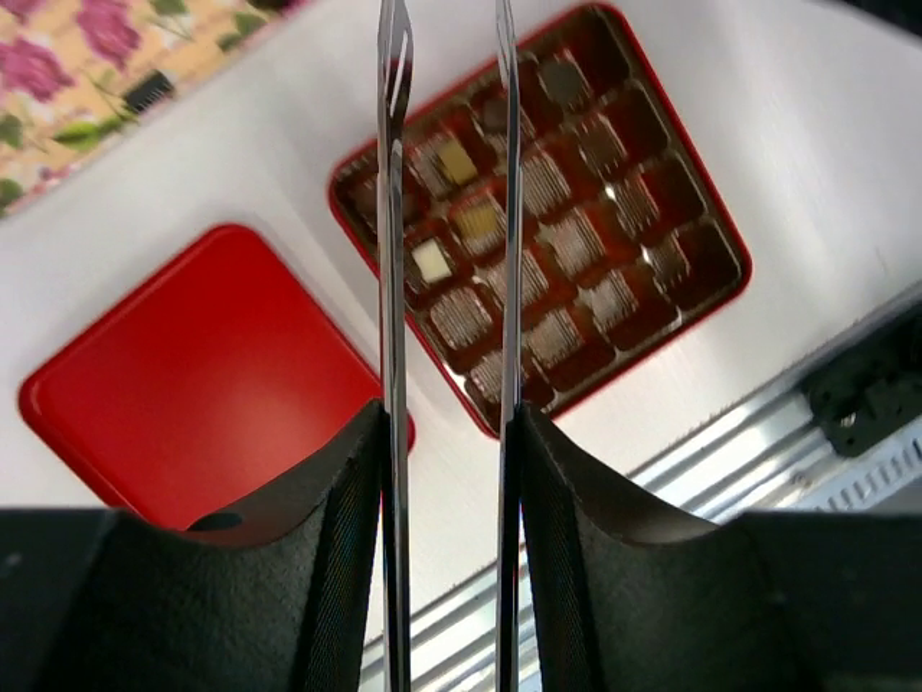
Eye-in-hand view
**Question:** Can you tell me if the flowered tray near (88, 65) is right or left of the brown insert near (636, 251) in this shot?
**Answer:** left

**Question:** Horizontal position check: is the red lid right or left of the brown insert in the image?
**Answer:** left

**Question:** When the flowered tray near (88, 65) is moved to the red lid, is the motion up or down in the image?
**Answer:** down

